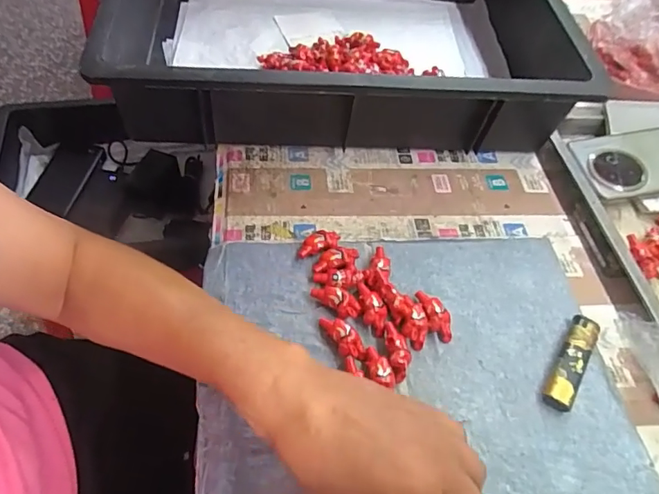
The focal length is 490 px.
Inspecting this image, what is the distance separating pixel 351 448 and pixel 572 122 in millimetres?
436

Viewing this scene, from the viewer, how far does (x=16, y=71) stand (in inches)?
62.53

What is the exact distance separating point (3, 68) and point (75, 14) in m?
0.39

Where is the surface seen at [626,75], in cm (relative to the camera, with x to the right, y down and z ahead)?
(31.2, -18.2, 54.2)

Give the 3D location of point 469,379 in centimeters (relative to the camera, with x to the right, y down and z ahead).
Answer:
(10.0, 9.5, 36.1)

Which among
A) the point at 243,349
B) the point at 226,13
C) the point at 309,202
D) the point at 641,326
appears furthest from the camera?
the point at 226,13

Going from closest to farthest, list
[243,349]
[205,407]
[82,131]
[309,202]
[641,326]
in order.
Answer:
[243,349], [205,407], [641,326], [309,202], [82,131]

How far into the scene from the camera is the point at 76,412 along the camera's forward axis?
0.42 m

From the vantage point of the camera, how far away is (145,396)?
456mm

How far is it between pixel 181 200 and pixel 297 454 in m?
0.54

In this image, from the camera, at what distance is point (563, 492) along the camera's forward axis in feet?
1.07

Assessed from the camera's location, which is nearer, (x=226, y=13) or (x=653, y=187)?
(x=653, y=187)

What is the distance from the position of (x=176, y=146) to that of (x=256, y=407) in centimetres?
61.5

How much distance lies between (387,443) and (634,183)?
37.4cm

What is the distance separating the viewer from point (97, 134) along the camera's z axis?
0.76 metres

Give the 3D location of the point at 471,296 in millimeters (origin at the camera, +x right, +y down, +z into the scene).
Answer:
(113, 40, 401)

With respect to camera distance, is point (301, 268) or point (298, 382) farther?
point (301, 268)

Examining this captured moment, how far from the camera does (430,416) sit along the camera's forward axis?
0.28 m

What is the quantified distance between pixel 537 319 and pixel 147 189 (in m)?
0.54

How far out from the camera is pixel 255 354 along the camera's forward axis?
0.28 m

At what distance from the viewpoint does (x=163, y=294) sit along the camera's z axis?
31.2 centimetres

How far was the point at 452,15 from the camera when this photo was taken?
0.63 m

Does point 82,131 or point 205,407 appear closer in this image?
point 205,407
